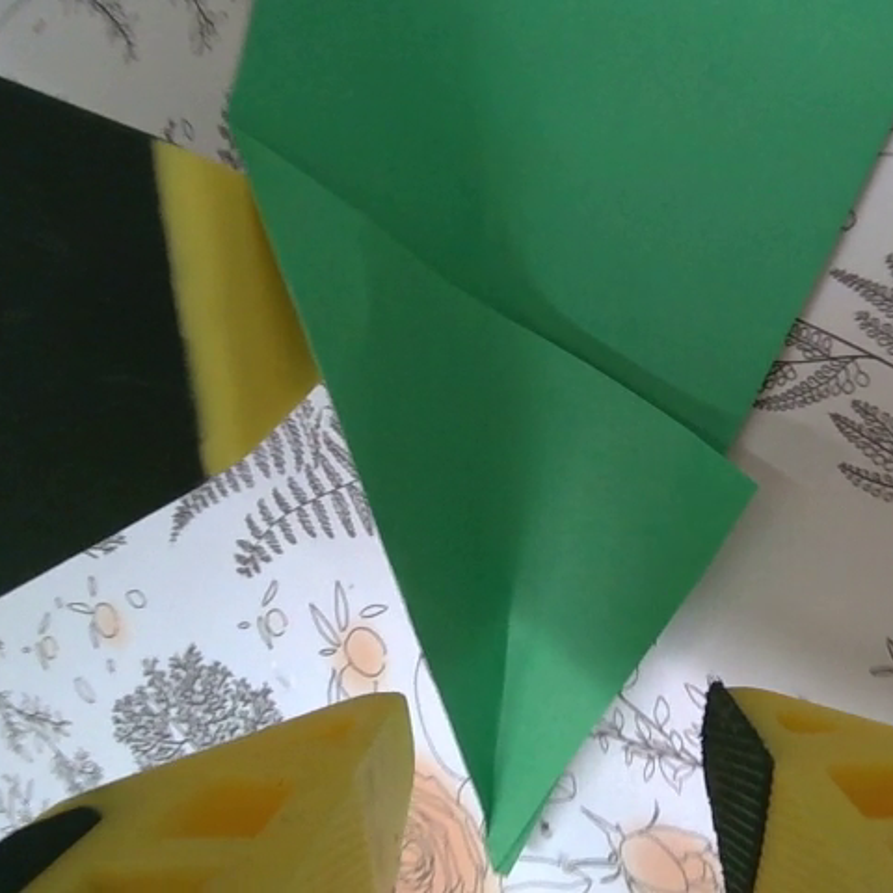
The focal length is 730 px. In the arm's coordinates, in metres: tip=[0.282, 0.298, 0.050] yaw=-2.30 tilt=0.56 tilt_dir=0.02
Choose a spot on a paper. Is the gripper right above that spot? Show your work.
Paper: at (531, 559)
Going straight down, the gripper lands at: (641, 643)
Gap right in the image ≈ -0.018 m
Gap up in the image ≈ 0.014 m
Image right, in the arm's axes = (cos(yaw), sin(yaw)) = (cos(-2.30), sin(-2.30)) = (-0.666, -0.746)
Image up, in the arm's axes = (-sin(yaw), cos(yaw)) = (0.746, -0.666)
Move = gap right × image right + gap up × image up = -0.018 × (-0.666, -0.746) + 0.014 × (0.746, -0.666) = (0.022, 0.004) m
Target = tip + move = (0.282, 0.298) + (0.022, 0.004) = (0.304, 0.302) m
Length of the move = √(0.022² + 0.004²) = 0.022 m
Lined up (within 0.02 m)? 0.022 ≥ 0.02, so no
